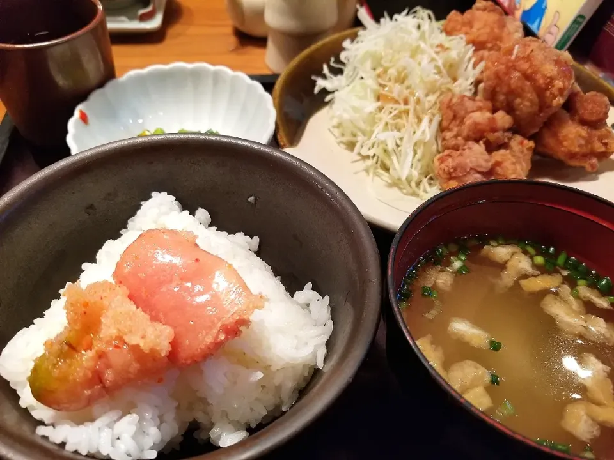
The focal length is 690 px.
Prompt: From this vantage point, how far off is the small white fluted dish at (173, 105)?
Response: About 0.367m

Prompt: What's nearer the camera in this picture, the shredded cabbage at (398, 95) or point (313, 278)?
Response: Point (313, 278)

Prompt: How far does point (20, 59) lie from the point of view of this shot?
Response: About 0.312m

Prompt: Which one's further back, point (295, 199) or the fried chicken karaage at (528, 82)?
Response: The fried chicken karaage at (528, 82)

